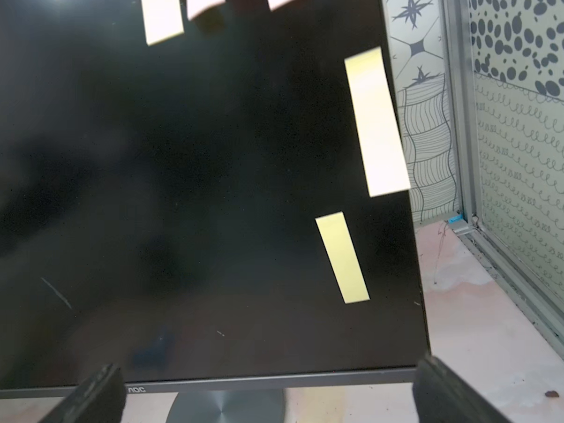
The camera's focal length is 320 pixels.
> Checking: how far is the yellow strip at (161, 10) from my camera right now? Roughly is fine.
The yellow strip at (161, 10) sits about 6 in away.
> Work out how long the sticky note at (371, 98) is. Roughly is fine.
It measures roughly 3 in.
